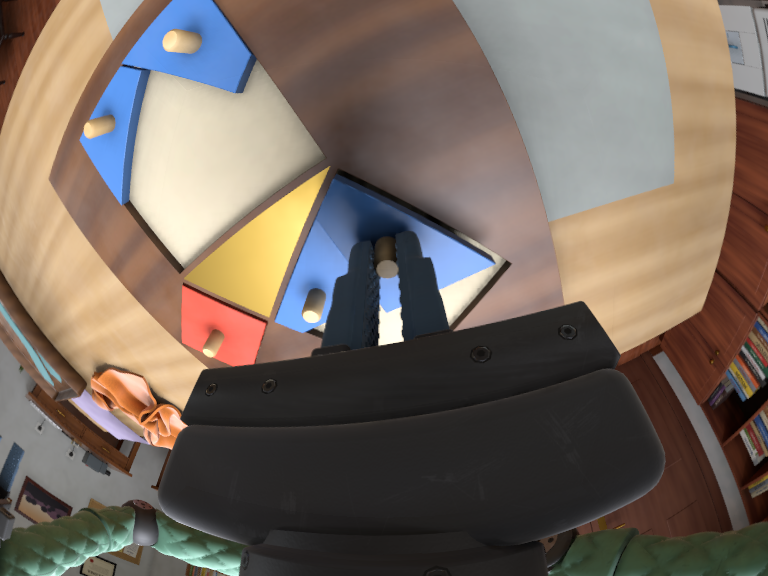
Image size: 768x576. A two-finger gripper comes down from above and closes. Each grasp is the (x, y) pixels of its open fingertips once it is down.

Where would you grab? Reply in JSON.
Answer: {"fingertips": [[197, 337], [238, 334]]}

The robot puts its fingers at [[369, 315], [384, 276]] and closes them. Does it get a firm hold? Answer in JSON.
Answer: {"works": false, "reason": "misses"}

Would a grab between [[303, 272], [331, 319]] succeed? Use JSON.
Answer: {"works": true}

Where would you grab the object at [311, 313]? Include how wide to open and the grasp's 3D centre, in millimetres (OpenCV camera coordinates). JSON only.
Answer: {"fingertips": [[288, 285], [345, 307]], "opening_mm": 42, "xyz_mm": [-45, 6, 194]}

